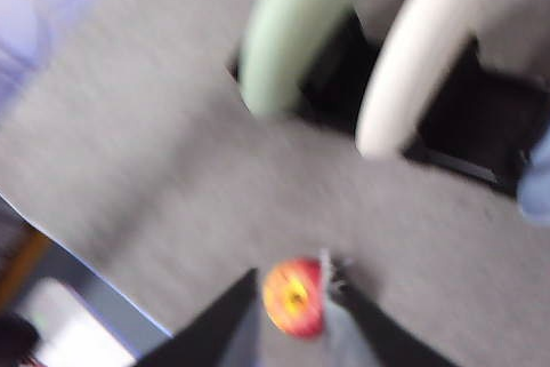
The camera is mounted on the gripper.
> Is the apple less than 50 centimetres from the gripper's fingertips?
yes
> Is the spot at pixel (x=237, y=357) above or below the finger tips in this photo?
The spot at pixel (x=237, y=357) appears below the finger tips in the photo.
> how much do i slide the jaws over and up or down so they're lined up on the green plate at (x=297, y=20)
0.4 centimetres to the right and 4.0 centimetres up in the gripper's own frame.
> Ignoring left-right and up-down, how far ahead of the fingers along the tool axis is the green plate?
Approximately 38.8 centimetres.
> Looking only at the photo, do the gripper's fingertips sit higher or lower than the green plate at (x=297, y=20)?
In the photo, the gripper's fingertips appear lower than the green plate at (x=297, y=20).
